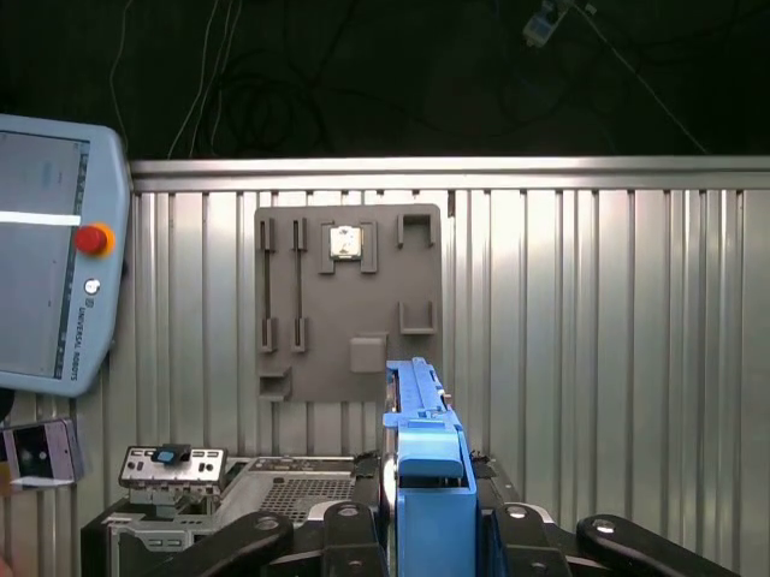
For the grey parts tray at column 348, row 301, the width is 8.1 inches.
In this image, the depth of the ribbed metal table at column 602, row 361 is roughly 20.8 inches.
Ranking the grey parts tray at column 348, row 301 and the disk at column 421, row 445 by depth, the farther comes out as the grey parts tray.
